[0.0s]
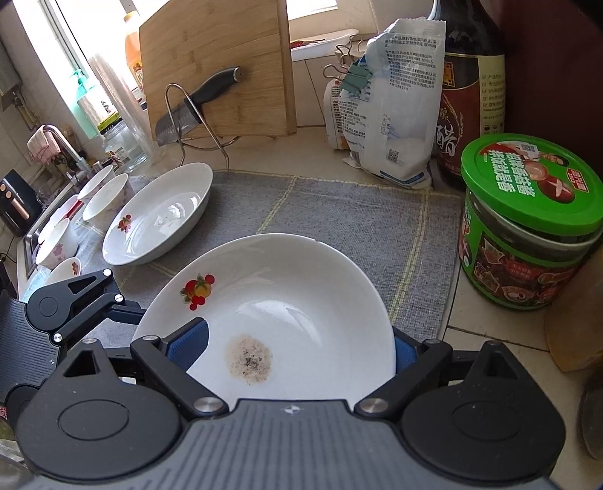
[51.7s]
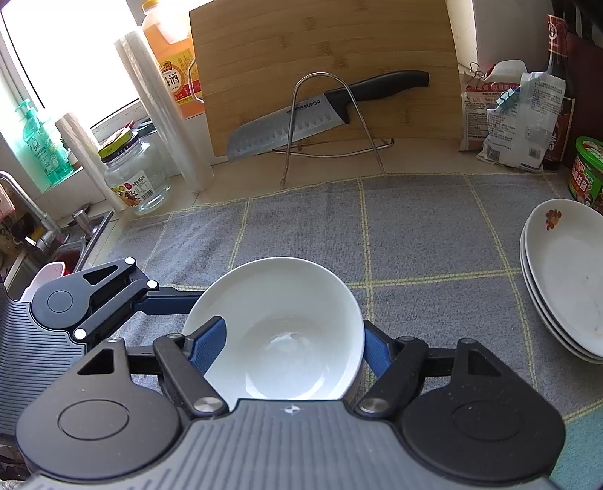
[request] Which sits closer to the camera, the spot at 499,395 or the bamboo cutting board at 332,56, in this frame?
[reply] The spot at 499,395
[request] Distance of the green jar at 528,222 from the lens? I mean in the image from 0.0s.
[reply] Around 95 millimetres
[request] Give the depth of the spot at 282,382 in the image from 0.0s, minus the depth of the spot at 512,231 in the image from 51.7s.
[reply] -96 millimetres
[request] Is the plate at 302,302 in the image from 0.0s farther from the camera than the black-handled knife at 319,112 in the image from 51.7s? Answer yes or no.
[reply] No
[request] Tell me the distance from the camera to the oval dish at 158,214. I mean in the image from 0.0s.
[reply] Around 357 millimetres
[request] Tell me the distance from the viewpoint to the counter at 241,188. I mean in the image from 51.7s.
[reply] Around 413 millimetres
